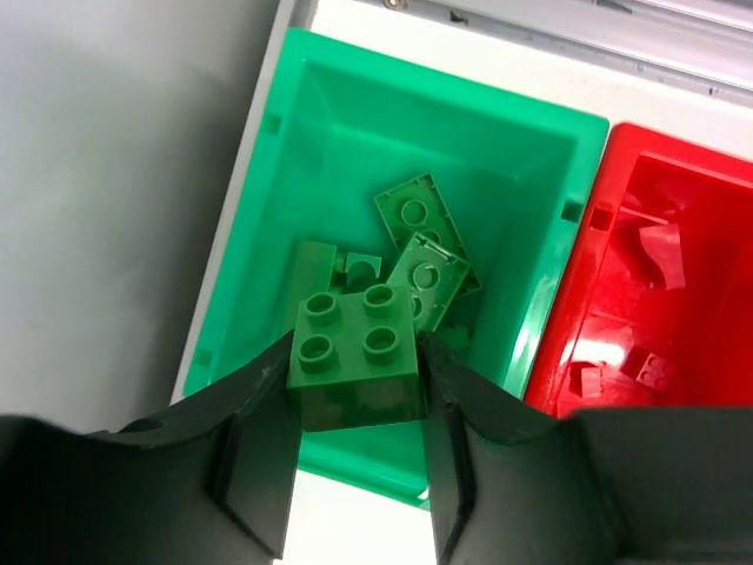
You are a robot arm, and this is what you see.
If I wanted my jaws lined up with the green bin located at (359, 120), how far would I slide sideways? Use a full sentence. The left-right offset of the green bin with respect to the end effector is 3mm left.
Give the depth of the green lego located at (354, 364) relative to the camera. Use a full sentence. The camera sees the green lego located at (354, 364) at a depth of 118mm.
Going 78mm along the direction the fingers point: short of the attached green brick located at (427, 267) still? no
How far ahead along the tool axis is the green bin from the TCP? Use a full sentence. The approach-axis offset between the TCP and the green bin is 114mm.
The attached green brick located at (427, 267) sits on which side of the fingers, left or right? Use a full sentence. Compared with the jaws, the attached green brick located at (427, 267) is off to the right.
